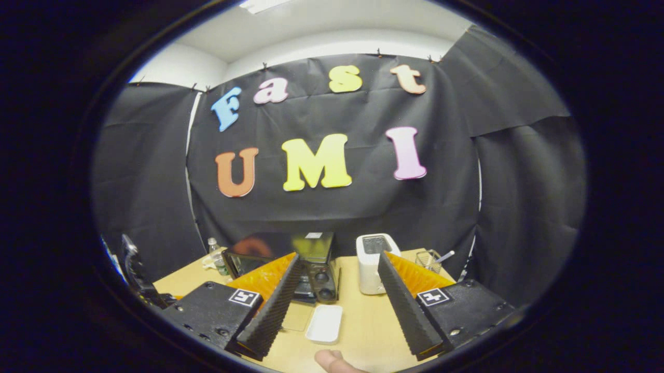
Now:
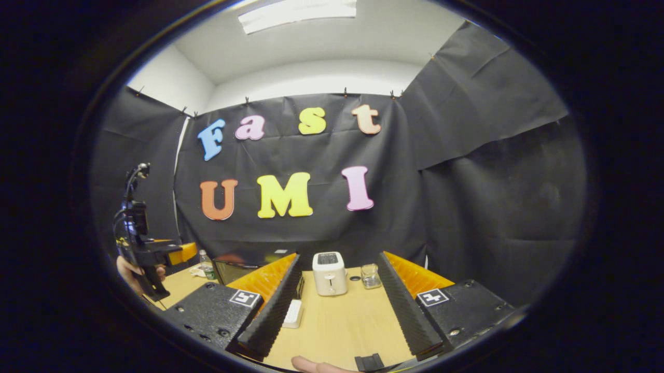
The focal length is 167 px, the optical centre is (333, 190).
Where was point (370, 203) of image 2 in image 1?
[422, 171]
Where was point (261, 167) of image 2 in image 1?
[286, 131]
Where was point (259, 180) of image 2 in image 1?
[284, 146]
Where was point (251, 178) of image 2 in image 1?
[274, 144]
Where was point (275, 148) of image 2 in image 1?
[302, 109]
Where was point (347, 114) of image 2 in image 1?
[385, 73]
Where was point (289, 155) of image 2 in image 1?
[319, 115]
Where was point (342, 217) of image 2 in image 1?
[388, 188]
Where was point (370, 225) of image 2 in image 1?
[421, 199]
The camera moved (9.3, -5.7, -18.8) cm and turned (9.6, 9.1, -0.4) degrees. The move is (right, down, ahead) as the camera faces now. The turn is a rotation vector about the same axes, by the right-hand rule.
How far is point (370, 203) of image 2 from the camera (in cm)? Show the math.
In image 1: (422, 171)
Lens distortion: too large to triangulate
Depth by eye: about 98.9 cm
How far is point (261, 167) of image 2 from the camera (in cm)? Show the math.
In image 1: (286, 131)
Lens distortion: too large to triangulate
Depth by eye: about 102.6 cm
